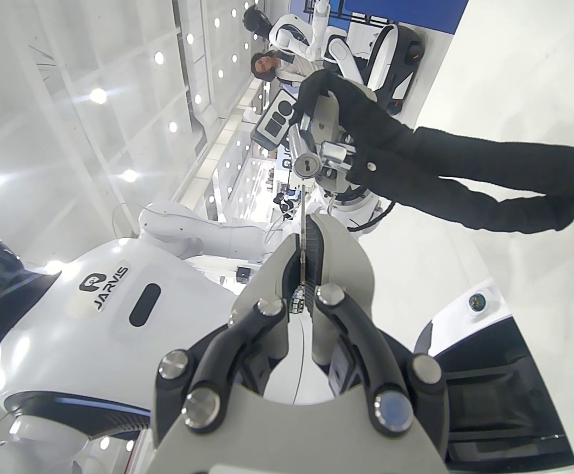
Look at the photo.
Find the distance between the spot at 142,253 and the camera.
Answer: 0.45 m
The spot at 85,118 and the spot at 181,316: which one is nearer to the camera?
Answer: The spot at 181,316
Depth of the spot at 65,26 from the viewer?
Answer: 2.72 m
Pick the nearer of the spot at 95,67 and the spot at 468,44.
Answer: The spot at 468,44
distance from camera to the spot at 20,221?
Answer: 2.80 m
